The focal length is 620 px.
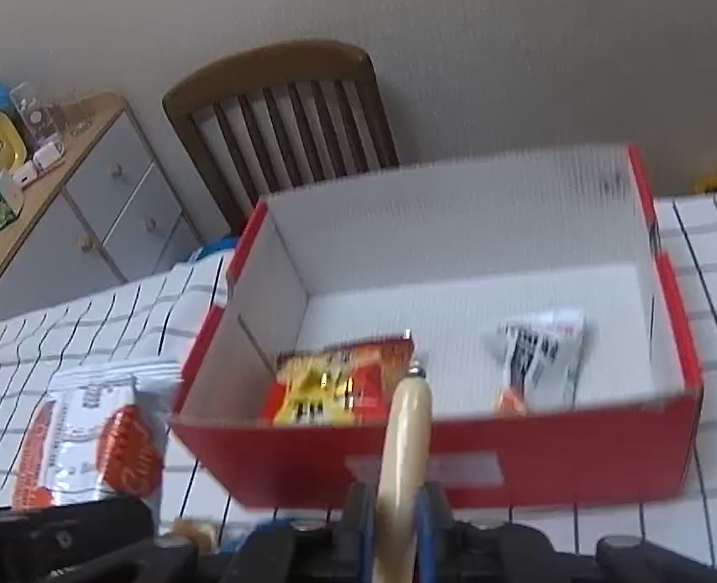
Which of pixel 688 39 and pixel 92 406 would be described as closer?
pixel 92 406

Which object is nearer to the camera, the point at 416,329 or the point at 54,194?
the point at 416,329

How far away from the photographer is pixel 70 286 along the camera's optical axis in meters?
0.942

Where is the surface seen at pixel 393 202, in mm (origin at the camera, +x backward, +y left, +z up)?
(-457, -25, 65)

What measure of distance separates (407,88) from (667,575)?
1148 millimetres

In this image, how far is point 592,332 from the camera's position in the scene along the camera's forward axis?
16.36 inches

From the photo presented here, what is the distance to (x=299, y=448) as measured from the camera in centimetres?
31.5

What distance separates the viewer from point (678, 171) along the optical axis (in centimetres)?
118.7

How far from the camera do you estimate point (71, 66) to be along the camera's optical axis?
1.130 meters

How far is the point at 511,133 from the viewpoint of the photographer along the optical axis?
3.865 feet

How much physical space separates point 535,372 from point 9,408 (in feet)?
1.715

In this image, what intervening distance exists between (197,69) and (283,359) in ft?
2.841

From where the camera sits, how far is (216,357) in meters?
0.383

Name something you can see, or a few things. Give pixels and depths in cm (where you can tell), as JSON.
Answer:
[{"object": "red box", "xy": [579, 451], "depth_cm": 27.9}, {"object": "sausage stick", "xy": [399, 493]}]

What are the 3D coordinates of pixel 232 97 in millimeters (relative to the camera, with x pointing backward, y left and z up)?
(-1140, 241, 371)

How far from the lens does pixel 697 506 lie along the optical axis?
11.74 inches

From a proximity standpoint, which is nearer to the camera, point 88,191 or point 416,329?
point 416,329

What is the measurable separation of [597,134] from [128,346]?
0.982 m
